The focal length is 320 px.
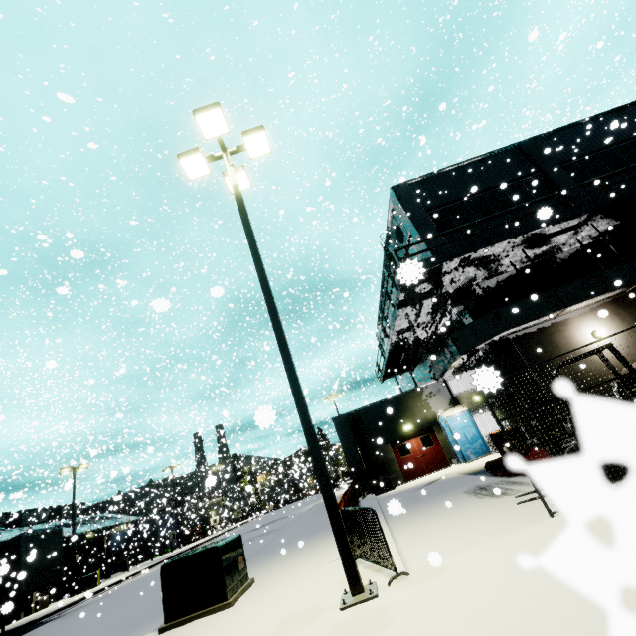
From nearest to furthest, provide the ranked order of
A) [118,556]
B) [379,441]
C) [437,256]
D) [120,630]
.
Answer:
[379,441], [120,630], [437,256], [118,556]

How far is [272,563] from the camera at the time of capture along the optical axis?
8930mm

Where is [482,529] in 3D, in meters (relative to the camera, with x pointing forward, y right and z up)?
(5.82, 3.01, -3.87)

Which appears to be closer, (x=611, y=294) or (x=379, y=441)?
(x=379, y=441)

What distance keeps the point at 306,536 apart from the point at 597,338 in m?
14.7

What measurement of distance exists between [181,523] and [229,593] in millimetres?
60427

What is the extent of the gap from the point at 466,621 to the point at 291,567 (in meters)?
6.03

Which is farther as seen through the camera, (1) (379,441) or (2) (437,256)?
(2) (437,256)

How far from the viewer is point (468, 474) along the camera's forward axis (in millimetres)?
13391

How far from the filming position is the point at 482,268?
50.3 ft

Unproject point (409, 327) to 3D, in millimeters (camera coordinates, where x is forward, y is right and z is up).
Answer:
(19172, 5542, -569)

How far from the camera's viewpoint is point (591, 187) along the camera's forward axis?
17234 mm

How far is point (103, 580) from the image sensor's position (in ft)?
115

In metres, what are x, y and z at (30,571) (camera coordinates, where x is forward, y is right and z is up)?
(17.27, -15.62, -13.79)

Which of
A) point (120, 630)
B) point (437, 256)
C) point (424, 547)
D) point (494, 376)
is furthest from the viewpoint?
point (437, 256)

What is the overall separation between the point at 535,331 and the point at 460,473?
7.31 metres

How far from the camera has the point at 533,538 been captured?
421 centimetres

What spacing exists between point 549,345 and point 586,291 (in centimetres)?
266

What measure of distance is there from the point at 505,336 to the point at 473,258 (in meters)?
3.75

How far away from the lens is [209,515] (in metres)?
55.7

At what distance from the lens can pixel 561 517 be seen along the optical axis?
14.9 feet

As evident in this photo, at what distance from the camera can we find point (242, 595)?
673 cm

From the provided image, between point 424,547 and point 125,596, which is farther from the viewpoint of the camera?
point 125,596
